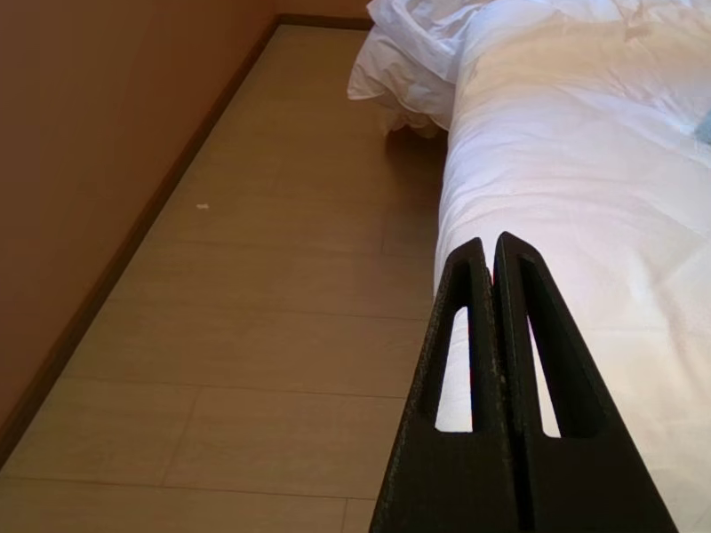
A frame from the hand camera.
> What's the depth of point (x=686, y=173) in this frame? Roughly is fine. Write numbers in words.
fifty-seven centimetres
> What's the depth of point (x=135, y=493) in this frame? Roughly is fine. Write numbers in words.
ninety-eight centimetres
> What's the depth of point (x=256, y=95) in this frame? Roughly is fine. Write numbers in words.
one hundred ninety-nine centimetres
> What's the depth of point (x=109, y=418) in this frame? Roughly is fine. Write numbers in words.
one hundred eight centimetres
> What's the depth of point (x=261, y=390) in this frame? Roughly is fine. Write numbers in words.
one hundred eleven centimetres
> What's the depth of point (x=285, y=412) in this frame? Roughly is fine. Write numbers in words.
one hundred seven centimetres
